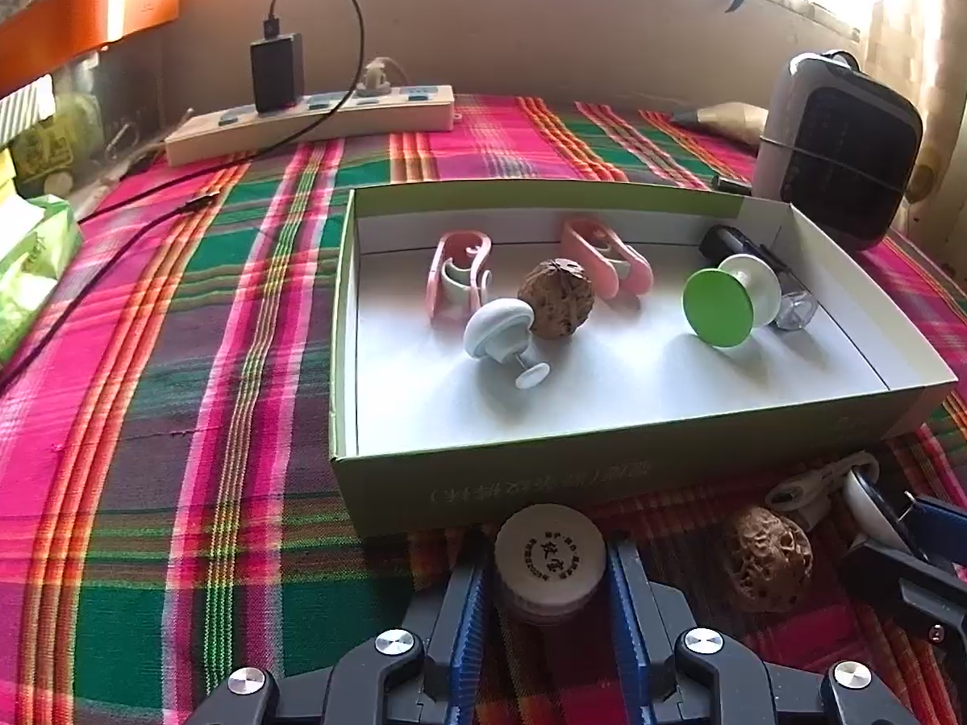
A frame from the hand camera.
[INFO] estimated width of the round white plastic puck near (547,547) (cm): 2.5
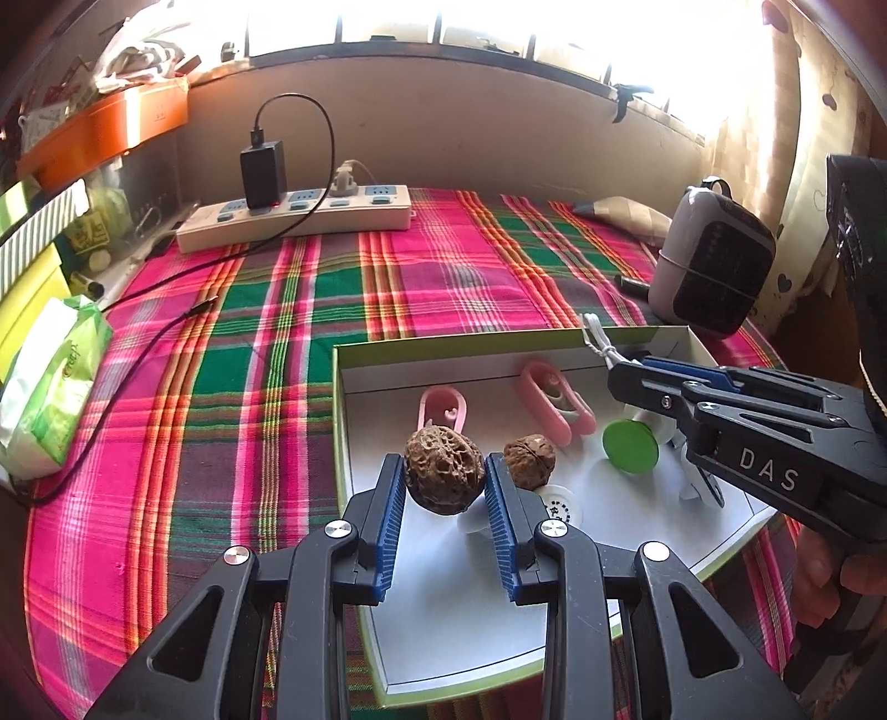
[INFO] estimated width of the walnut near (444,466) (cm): 2.5
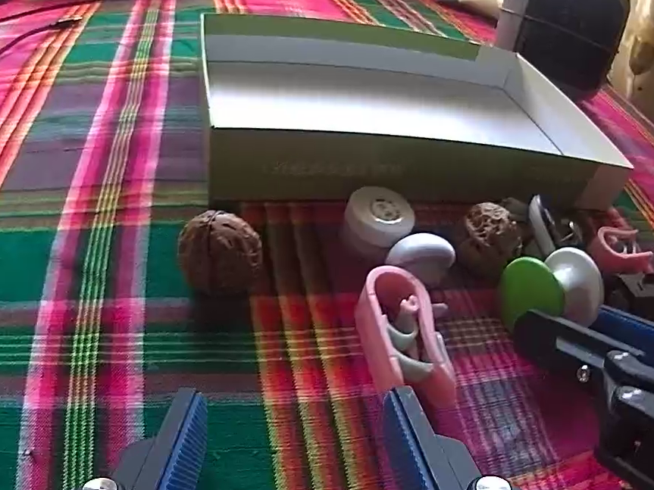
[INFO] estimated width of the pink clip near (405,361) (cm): 2.4
